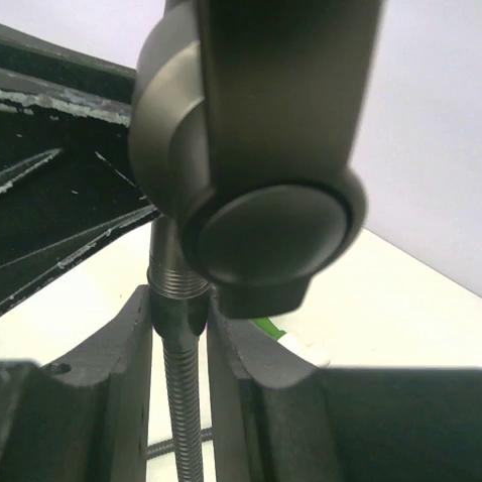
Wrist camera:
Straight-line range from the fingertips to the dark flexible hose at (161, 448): 13.9 in.
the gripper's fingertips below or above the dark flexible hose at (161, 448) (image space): Above.
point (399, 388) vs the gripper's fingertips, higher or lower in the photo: Lower.
